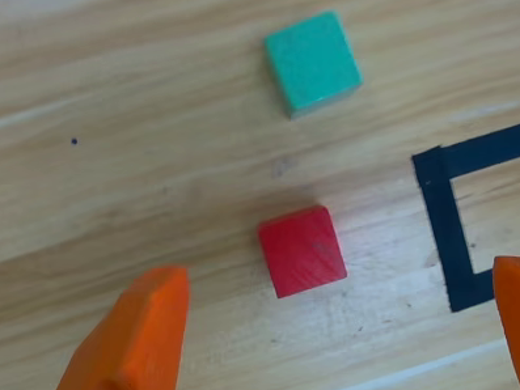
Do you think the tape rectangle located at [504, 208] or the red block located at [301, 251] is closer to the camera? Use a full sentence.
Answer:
In the comparison between the tape rectangle located at [504, 208] and the red block located at [301, 251], the closer to the camera is the red block.
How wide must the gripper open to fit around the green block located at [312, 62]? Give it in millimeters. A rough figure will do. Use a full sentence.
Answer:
Measured across, the green block located at [312, 62] comes to 42 millimeters.
